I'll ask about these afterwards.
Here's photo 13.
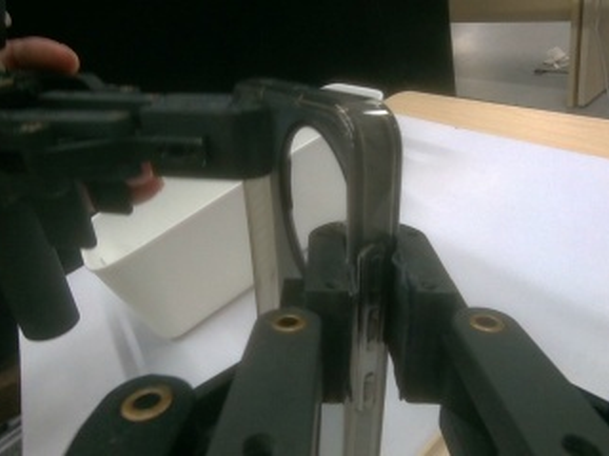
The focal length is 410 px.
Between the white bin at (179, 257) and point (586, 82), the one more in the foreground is the white bin at (179, 257).
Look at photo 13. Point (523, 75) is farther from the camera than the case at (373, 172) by 1874 millimeters.
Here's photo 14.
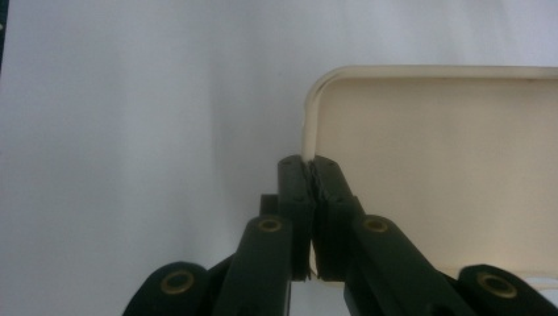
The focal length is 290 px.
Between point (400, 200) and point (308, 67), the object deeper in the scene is point (308, 67).
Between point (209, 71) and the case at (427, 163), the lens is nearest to the case at (427, 163).
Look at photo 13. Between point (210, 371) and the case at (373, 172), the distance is 266 millimeters.
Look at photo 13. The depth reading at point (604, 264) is 262 millimeters.
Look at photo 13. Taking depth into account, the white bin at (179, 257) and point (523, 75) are 2160 millimeters apart.
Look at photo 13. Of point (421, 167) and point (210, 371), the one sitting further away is point (421, 167).
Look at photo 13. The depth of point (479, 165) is 390 millimeters.
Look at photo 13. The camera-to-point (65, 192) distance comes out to 140 millimeters.
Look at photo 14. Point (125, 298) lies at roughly 133 millimeters from the camera.
